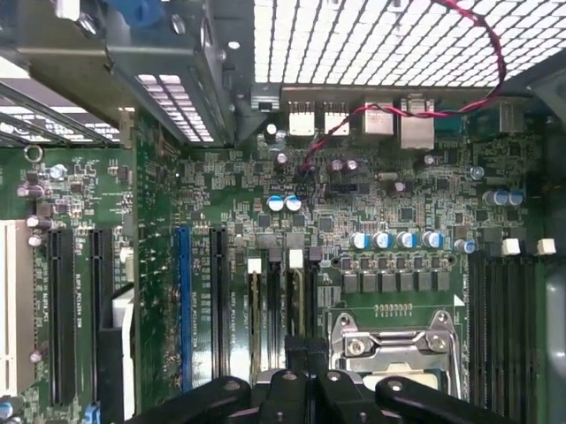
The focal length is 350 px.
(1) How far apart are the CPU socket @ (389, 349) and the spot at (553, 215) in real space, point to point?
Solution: Straight line: 12.1 cm.
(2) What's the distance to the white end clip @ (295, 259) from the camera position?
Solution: The depth is 17.2 cm.
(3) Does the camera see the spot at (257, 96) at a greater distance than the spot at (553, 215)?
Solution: no
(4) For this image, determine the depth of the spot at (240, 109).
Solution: 17.7 cm from the camera.
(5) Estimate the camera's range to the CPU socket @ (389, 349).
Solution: I'd say 19.0 cm.
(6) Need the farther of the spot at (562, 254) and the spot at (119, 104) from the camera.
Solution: My answer is the spot at (562, 254).
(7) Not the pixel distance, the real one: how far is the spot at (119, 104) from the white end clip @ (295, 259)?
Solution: ~10.1 cm
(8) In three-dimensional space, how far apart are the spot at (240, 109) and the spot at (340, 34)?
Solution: 7.7 cm
